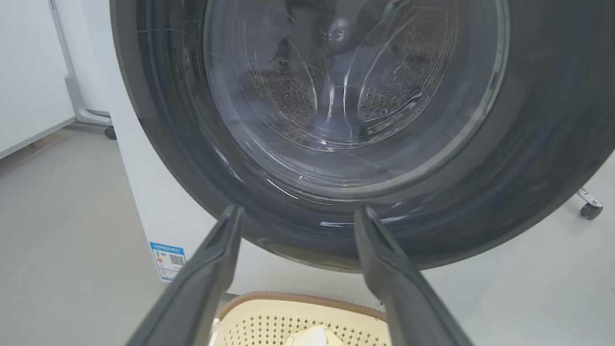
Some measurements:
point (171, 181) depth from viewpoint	15.8 in
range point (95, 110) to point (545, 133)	50.4 in
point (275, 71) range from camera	13.6 in
